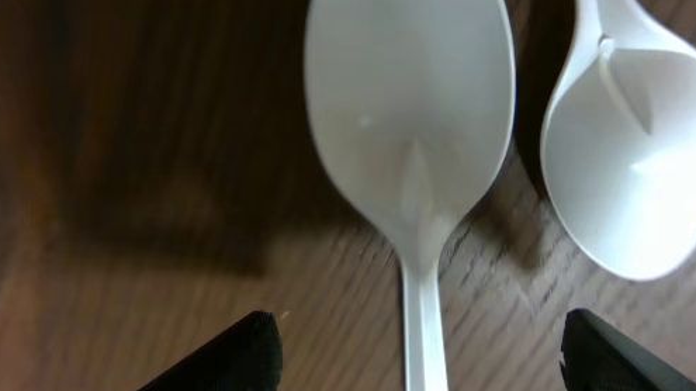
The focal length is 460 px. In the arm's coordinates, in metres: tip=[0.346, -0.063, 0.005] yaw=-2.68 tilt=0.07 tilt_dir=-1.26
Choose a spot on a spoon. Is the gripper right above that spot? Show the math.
Spoon: at (634, 146)
Going straight down, the gripper lands at: (412, 296)
Offset right in the picture ~ 0.046 m
Offset up in the picture ~ 0.039 m
Picture right, in the arm's axes = (cos(yaw), sin(yaw)) = (cos(-2.68), sin(-2.68)) = (-0.895, -0.445)
Picture up, in the arm's axes = (-sin(yaw), cos(yaw)) = (0.445, -0.895)
Move = offset right * picture right + offset up * picture up = 0.046 * (-0.895, -0.445) + 0.039 * (0.445, -0.895) = (-0.024, -0.055) m
Target = tip + move = (0.346, -0.063) + (-0.024, -0.055) = (0.322, -0.118) m
Distance to move = sqrt((-0.024)**2 + (-0.055)**2) = 0.060 m
Lined up (within 0.02 m)? 0.060 >= 0.02, so no
